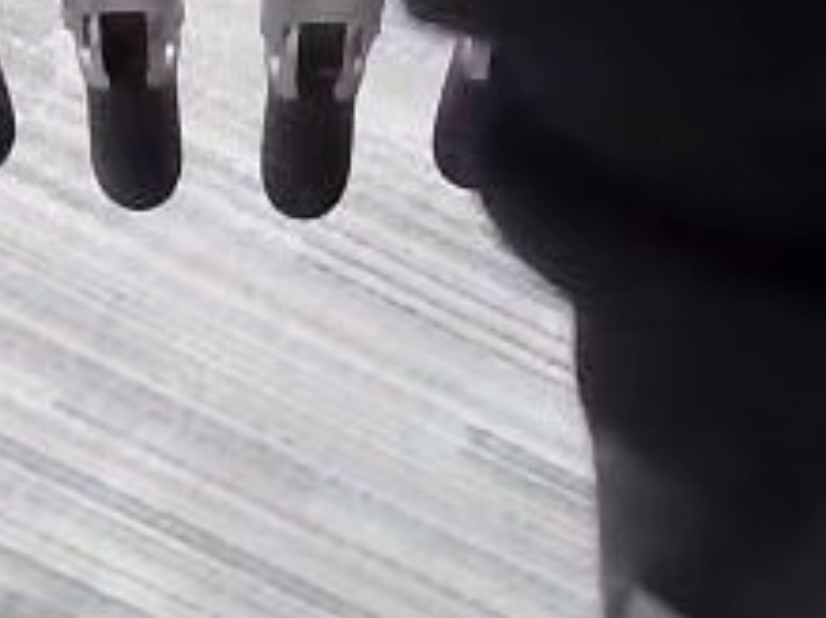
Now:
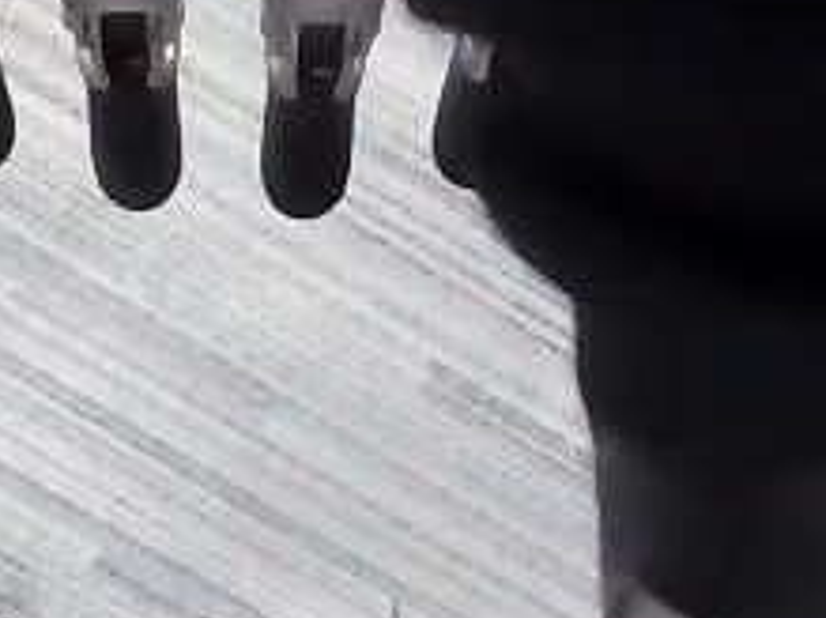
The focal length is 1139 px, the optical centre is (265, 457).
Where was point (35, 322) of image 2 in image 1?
[79, 428]
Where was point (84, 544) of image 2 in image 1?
out of view
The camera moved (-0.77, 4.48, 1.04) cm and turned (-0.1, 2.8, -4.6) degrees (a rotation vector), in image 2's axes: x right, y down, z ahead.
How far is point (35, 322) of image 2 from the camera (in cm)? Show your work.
Same point in image 1: (79, 428)
Lens distortion: small
Without the rotation = (79, 428) rotated by (0.1, -2.8, 4.6) degrees = (24, 409)
Parallax in y = 409 - 322 = 87 px
Pixels from centre = 409 - 457 = -48 px
Depth = (focal length * move down - pixels from centre * move ahead) / parallax = (1139 * 4.48 - (-48) * 1.04) / 87 = (5102.72 - (-49.92)) / 87 = 5152.64 / 87 = 59.2 cm
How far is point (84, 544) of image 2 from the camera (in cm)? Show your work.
Same point in image 1: out of view, so can't triangulate
Estimated depth ~ 56.1 cm
